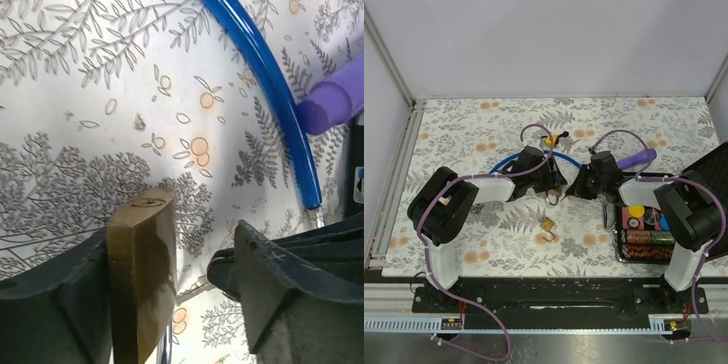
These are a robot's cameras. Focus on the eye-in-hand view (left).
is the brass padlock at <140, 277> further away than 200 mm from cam No
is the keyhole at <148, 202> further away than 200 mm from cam No
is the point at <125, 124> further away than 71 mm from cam Yes
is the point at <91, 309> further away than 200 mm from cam No
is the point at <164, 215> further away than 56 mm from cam Yes
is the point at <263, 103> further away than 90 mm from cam Yes
